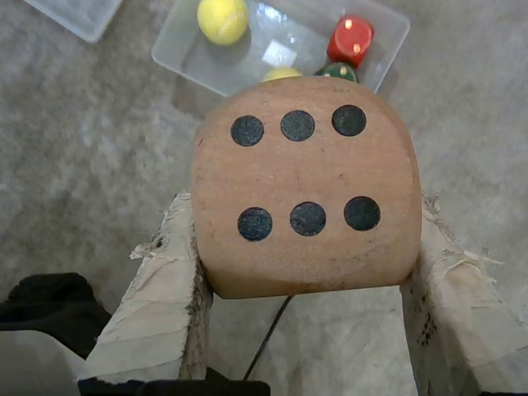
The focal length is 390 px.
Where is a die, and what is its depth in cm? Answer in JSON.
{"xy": [347, 49], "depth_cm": 47.4}
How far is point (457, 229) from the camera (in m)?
0.533
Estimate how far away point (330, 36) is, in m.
0.522
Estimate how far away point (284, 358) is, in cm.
56.1
